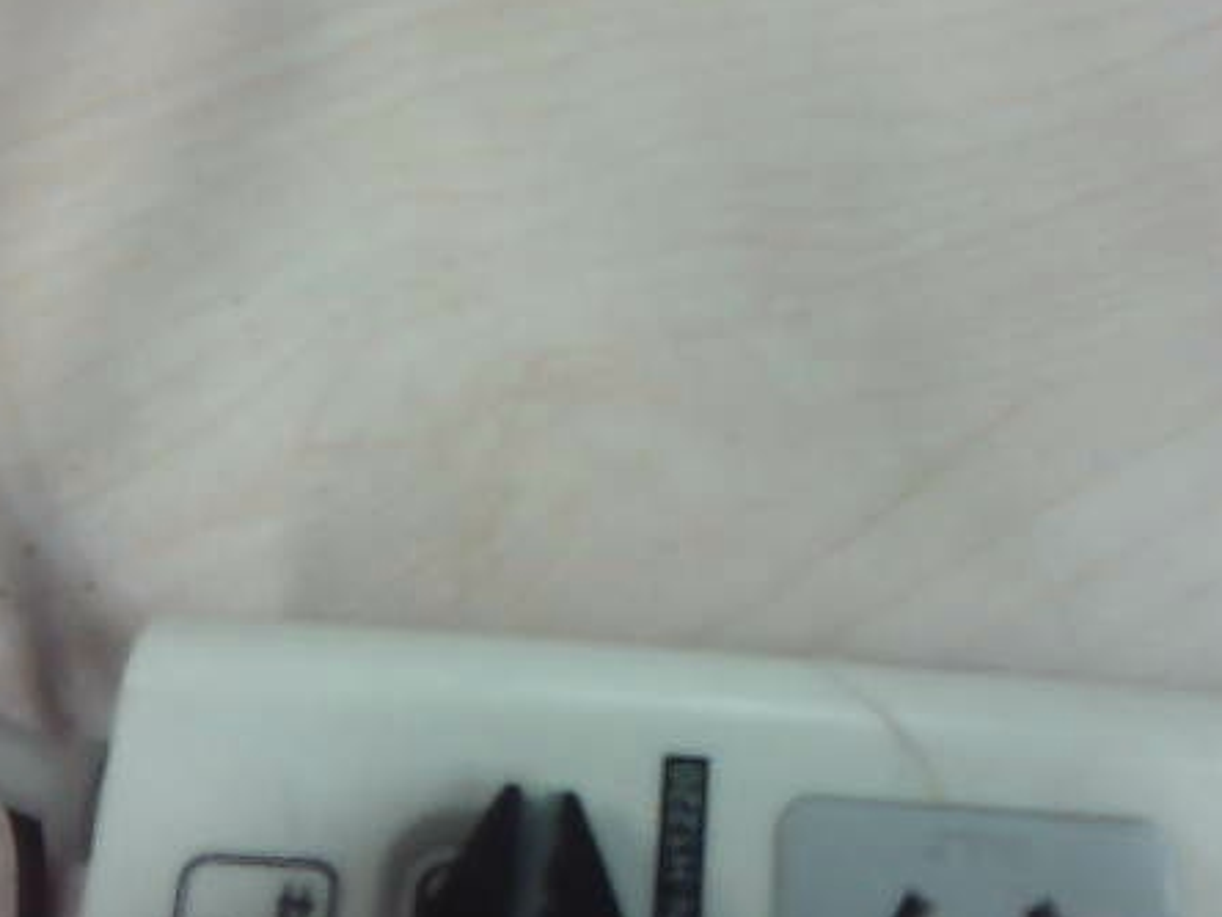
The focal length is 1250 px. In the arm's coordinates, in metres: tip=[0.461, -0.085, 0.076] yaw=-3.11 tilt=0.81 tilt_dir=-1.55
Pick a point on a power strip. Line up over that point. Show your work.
Power strip: pixel (805, 819)
Going straight down, the gripper lands at: (539, 818)
Error right in the image ≈ 0.021 m
Error up in the image ≈ -0.001 m
Image right, in the arm's axes = (cos(yaw), sin(yaw)) = (cos(-3.11), sin(-3.11)) = (-1.000, -0.032)
Image up, in the arm's axes = (-sin(yaw), cos(yaw)) = (0.032, -1.000)
Move = error right × image right + error up × image up = 0.021 × (-1.000, -0.032) + (-0.001) × (0.032, -1.000) = (-0.021, 0.000) m
New position = tip + move = (0.461, -0.085) + (-0.021, 0.000) = (0.440, -0.085) m
Length of the move = √((-0.021)² + 0.000²) = 0.021 m
Lined up before moving (within 0.02 m)? 0.021 ≥ 0.02, so no
